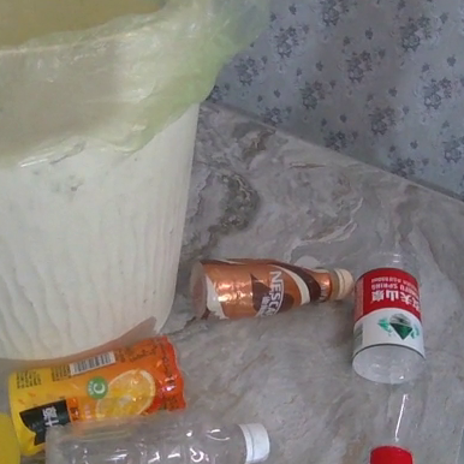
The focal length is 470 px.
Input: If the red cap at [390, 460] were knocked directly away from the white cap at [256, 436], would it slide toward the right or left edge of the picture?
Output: Right.
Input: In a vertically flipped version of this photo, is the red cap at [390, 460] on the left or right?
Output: Right.
